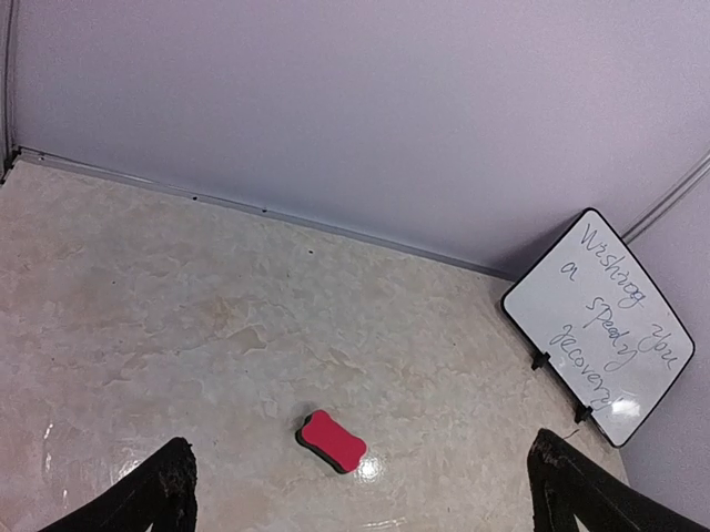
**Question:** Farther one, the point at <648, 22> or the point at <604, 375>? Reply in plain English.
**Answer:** That's the point at <604, 375>.

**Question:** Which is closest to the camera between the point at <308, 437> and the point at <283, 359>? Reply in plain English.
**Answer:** I'd say the point at <308, 437>.

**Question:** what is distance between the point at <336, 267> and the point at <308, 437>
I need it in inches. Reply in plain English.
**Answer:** I'd say 9.9 in.

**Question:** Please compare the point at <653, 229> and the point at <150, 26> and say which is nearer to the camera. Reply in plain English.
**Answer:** That would be the point at <150, 26>.

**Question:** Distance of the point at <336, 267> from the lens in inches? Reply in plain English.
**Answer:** About 21.5 in from the camera.

